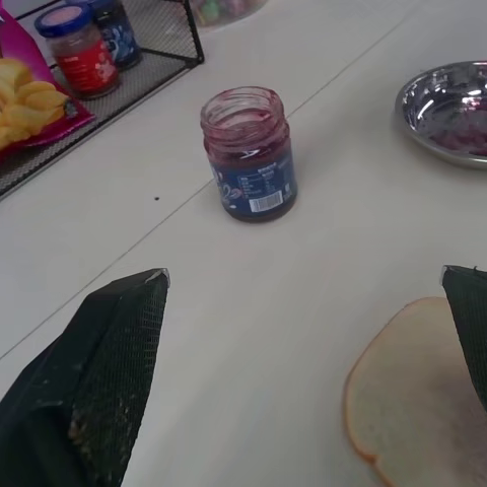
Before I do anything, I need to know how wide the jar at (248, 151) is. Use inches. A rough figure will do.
~2 inches.
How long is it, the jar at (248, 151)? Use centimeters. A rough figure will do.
~9 centimeters.
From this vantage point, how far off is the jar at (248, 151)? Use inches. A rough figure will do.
~10 inches.
